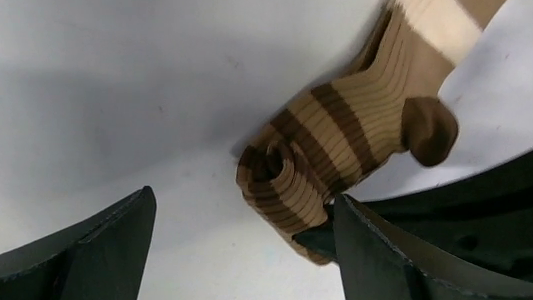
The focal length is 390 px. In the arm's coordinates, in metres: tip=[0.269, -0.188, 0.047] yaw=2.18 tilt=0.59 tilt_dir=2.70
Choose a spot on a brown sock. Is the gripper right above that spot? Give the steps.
Brown sock: pixel (341, 130)
Where the gripper would land: (203, 150)
Offset right in the image ~ 0.070 m
Offset up in the image ~ -0.004 m
Image right, in the arm's axes = (cos(yaw), sin(yaw)) = (cos(2.18), sin(2.18)) = (-0.572, 0.820)
Image up, in the arm's axes = (-sin(yaw), cos(yaw)) = (-0.820, -0.572)
Move = offset right * image right + offset up * image up = 0.070 * (-0.572, 0.820) + (-0.004) * (-0.820, -0.572) = (-0.037, 0.060) m
New position = tip + move = (0.269, -0.188) + (-0.037, 0.060) = (0.232, -0.128) m
Distance to move = sqrt((-0.037)**2 + 0.060**2) = 0.070 m
Lined up (within 0.02 m)? 0.070 >= 0.02, so no
